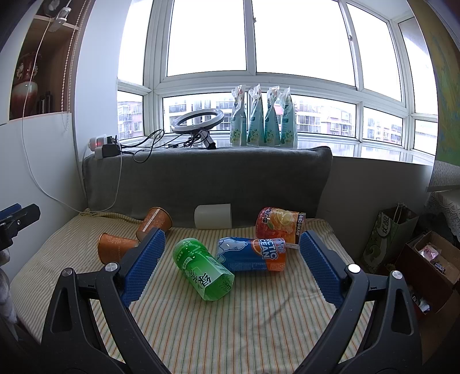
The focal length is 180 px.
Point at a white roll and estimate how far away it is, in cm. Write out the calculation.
Pixel: (216, 216)
Edge pixels: (194, 217), (231, 215)
Size in the image = sqrt((231 - 194)**2 + (217 - 215)**2) = 37 px
True size ~ 10.0 cm
Depth = focal length * true size / size in the image = 180 * 10.0 / 37 = 48.6 cm
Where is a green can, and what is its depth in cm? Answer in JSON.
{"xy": [210, 278], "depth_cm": 23.4}
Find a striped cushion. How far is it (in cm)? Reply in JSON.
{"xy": [272, 318], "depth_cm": 20.4}
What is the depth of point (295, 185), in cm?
48.0
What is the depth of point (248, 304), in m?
0.236
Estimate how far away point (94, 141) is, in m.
0.480
